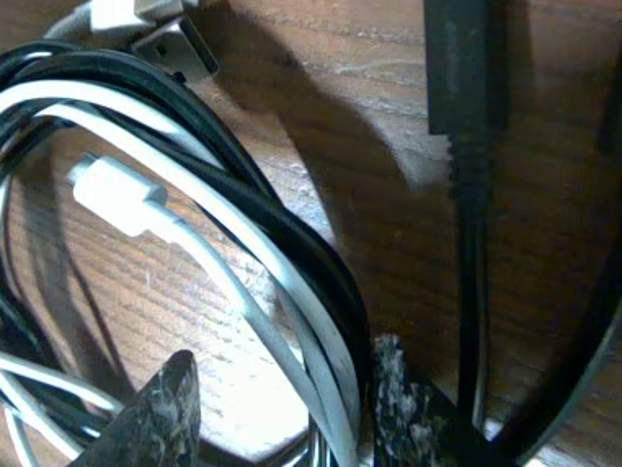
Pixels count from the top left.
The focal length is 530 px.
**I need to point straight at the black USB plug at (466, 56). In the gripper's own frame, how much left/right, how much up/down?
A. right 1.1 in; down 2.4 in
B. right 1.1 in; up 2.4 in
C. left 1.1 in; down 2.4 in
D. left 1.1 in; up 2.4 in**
B

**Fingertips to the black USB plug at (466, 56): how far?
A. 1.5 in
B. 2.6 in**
B

